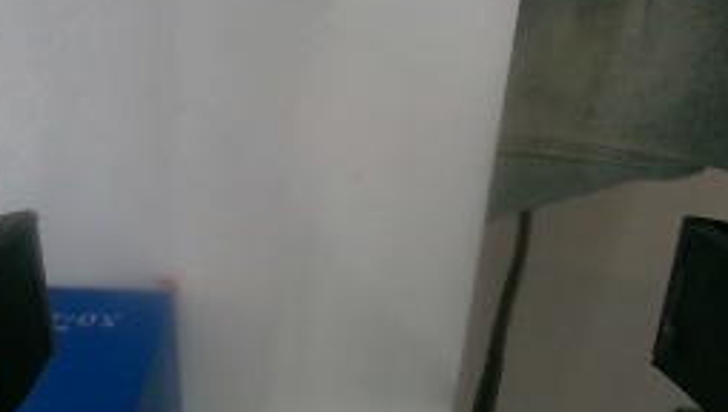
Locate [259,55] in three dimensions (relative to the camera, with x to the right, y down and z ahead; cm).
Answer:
(-4.3, -6.2, 25.3)

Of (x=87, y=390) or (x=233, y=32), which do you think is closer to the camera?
(x=87, y=390)

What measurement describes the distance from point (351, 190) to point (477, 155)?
5.7 cm

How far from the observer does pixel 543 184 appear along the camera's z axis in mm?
425

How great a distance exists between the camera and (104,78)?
24.8 centimetres

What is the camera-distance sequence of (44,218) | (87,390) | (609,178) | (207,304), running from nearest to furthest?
1. (87,390)
2. (44,218)
3. (207,304)
4. (609,178)

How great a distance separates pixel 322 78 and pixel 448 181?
73mm

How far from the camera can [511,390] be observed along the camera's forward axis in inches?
44.60

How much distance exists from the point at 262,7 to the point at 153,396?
0.536ft

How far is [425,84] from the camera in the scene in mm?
266

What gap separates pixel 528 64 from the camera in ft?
1.286

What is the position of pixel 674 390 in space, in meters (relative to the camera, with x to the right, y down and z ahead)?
(0.545, 0.328, 1.166)

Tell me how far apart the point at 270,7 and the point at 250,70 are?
26mm

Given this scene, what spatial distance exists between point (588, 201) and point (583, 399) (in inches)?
14.92

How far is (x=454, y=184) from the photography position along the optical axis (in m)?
0.284

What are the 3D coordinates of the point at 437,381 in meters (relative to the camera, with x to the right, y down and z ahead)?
(0.036, 0.090, 0.322)

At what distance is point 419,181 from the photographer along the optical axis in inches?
11.07

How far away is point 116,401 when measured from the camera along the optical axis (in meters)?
0.214

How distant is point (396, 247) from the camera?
0.292 metres

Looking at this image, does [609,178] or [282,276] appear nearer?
[282,276]

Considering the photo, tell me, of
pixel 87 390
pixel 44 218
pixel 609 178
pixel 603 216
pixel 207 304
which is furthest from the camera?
pixel 603 216

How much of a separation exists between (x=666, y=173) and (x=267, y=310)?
0.928 ft
